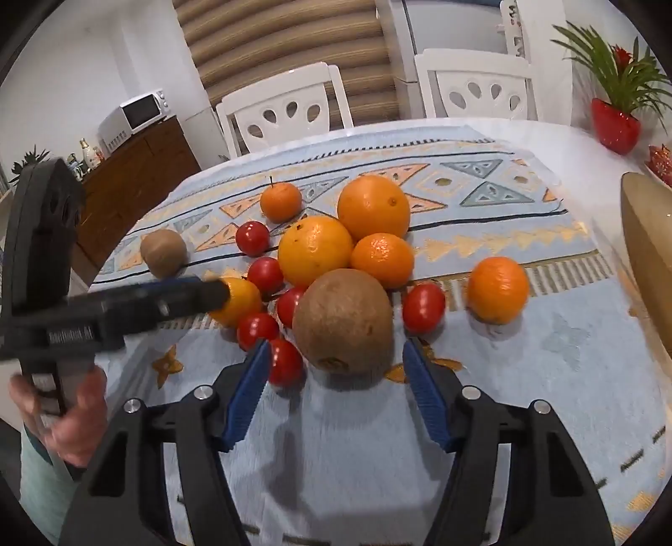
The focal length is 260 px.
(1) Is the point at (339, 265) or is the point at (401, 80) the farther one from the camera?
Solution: the point at (401, 80)
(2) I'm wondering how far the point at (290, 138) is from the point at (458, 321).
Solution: 671 mm
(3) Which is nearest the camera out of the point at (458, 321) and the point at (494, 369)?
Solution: the point at (494, 369)
